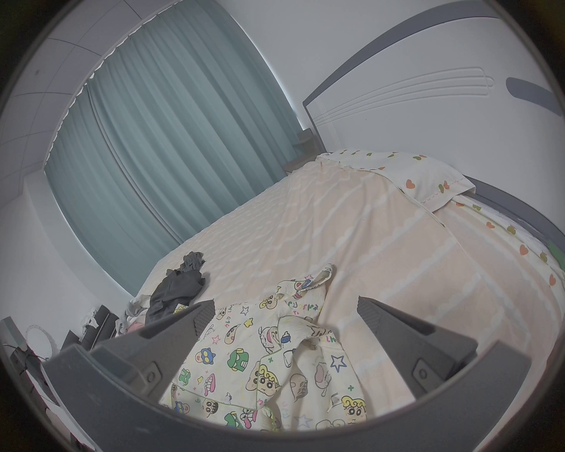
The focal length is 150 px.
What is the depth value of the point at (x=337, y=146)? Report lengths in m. That's 0.889 metres.
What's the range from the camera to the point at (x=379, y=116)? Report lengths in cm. Approximately 42.8 centimetres.
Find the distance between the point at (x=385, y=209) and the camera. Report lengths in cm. Estimated at 26.4 centimetres.
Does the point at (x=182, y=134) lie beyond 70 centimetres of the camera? yep
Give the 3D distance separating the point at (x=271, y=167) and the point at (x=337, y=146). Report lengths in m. Approximately 0.722 metres.
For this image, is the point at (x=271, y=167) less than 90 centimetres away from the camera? nope
